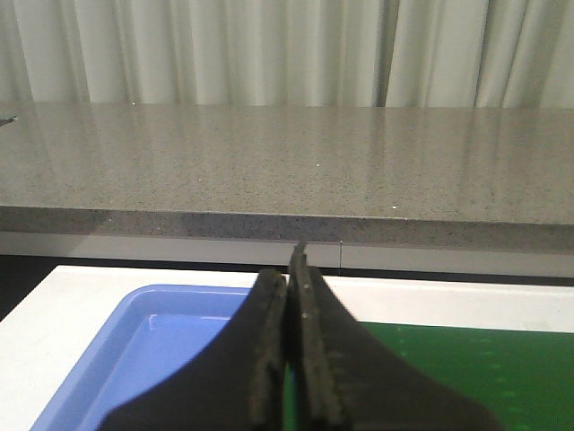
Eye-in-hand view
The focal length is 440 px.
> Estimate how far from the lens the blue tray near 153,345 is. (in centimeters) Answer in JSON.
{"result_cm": 50.5}
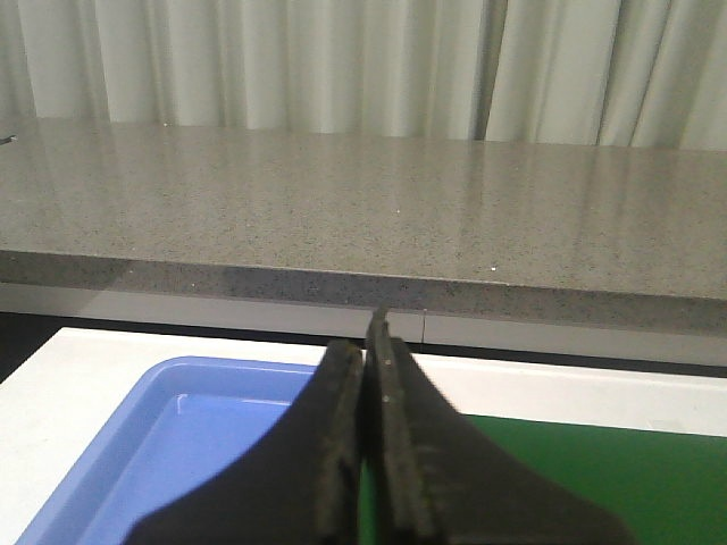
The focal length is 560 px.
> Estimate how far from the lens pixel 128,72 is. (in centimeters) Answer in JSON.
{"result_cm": 116.7}
